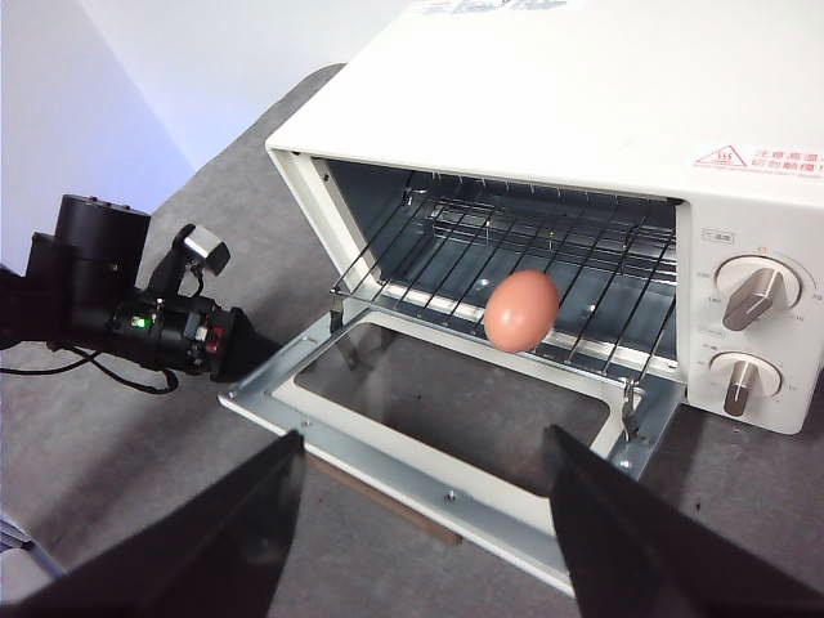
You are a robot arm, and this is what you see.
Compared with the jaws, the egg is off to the right.
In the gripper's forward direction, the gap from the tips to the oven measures 241 mm.
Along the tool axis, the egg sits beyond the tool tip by 236 mm.
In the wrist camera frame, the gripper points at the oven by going up.
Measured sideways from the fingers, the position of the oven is 36 mm right.
